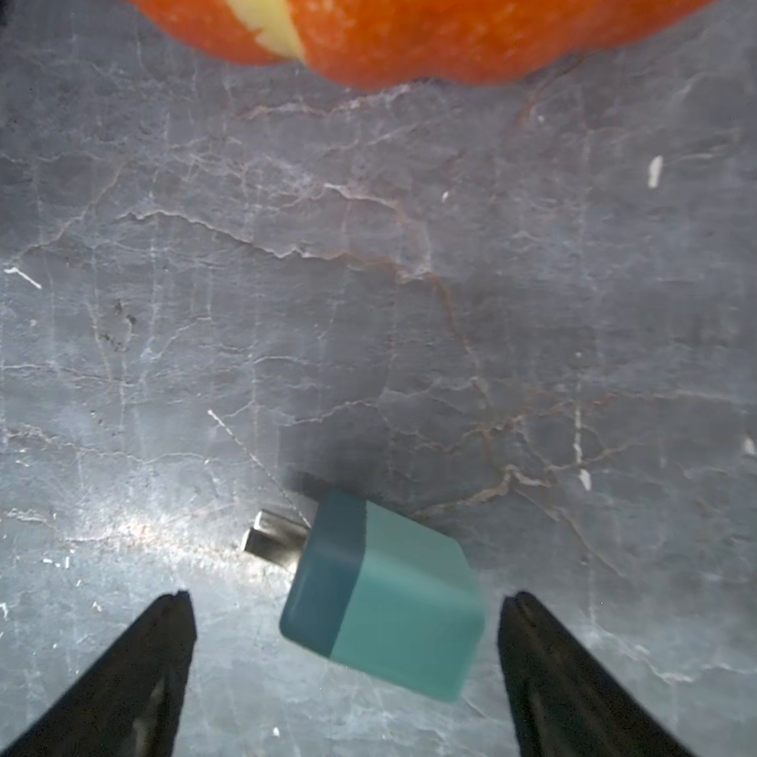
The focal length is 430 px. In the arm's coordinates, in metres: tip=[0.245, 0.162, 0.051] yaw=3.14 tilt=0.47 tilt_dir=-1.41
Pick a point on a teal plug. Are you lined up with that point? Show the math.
Teal plug: at (380, 600)
Where the gripper would land: (350, 603)
Error right in the picture ~ 0.007 m
Error up in the picture ~ 0.001 m
Picture right, in the arm's axes = (cos(yaw), sin(yaw)) = (cos(3.14), sin(3.14)) = (-1.000, 0.002)
Picture up, in the arm's axes = (-sin(yaw), cos(yaw)) = (-0.002, -1.000)
Move = error right * picture right + error up * picture up = 0.007 * (-1.000, 0.002) + 0.001 * (-0.002, -1.000) = (-0.007, -0.001) m
New position = tip + move = (0.245, 0.162) + (-0.007, -0.001) = (0.238, 0.161) m
Distance to move = sqrt((-0.007)**2 + (-0.001)**2) = 0.007 m
Lined up (within 0.02 m)? 0.007 < 0.02, so yes
